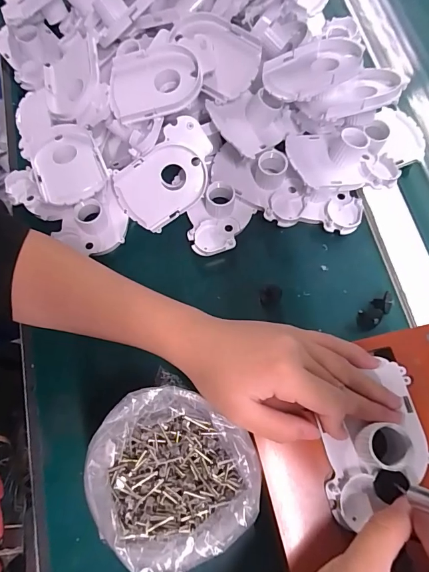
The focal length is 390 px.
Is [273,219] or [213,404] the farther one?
[273,219]

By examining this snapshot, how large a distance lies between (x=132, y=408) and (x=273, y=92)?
0.974 feet

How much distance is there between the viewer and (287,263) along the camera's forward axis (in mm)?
380

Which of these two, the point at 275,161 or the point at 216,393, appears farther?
the point at 275,161

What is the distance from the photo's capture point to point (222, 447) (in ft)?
0.857

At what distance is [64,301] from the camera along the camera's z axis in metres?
0.290

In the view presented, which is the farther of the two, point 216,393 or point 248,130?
point 248,130

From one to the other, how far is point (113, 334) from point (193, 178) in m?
0.167

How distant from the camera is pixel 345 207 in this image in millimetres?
390

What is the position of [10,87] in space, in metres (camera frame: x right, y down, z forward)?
(-0.237, -0.227, 0.434)

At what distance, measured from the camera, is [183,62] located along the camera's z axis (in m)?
0.354

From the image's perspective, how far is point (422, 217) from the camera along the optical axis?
1.391ft

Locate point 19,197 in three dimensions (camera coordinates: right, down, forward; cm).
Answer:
(-19.7, -8.7, 37.5)

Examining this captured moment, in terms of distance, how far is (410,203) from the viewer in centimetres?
43.1

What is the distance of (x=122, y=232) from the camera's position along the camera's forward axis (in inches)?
14.91

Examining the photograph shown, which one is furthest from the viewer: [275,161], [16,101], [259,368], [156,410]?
[16,101]

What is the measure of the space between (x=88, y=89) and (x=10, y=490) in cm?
34.5

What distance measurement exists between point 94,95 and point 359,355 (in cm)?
32.6

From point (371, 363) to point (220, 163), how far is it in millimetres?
235

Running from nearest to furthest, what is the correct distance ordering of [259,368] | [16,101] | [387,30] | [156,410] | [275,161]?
[259,368], [156,410], [275,161], [16,101], [387,30]

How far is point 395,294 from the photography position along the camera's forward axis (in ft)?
1.210

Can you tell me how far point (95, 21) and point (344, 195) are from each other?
325 millimetres

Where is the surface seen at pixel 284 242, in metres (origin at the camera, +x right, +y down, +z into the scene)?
(0.066, -0.041, 0.385)
